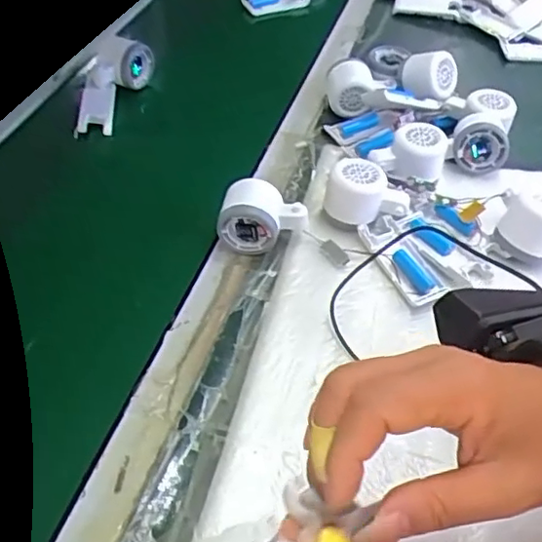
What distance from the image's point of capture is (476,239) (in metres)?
0.595

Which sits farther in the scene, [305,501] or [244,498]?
[244,498]

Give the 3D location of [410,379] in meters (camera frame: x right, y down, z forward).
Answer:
(0.055, 0.043, 0.237)

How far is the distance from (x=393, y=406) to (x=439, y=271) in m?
0.362

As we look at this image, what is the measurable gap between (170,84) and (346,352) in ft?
2.912

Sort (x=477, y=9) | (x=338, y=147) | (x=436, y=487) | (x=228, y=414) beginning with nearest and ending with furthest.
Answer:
(x=436, y=487), (x=228, y=414), (x=338, y=147), (x=477, y=9)

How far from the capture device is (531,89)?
815 millimetres

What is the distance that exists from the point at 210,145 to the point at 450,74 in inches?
29.38

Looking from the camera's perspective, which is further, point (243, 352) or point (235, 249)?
point (235, 249)

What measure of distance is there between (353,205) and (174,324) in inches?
8.06

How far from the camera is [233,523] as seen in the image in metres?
0.417

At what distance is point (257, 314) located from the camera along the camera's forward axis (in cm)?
54.3

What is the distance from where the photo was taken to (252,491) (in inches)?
17.03

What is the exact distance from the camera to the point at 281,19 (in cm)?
102.7

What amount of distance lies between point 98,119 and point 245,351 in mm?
379

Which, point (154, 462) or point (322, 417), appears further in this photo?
point (154, 462)

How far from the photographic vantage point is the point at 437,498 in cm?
23.7

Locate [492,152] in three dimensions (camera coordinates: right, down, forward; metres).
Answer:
(0.246, -0.131, 0.665)

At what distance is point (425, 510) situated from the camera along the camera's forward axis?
236mm

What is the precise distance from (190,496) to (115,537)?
2.26 inches

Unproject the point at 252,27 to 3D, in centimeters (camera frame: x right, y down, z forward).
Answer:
(-3.1, -42.1, 103.3)

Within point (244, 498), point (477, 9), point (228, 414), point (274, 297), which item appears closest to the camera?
point (244, 498)

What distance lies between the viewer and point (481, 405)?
0.752 ft
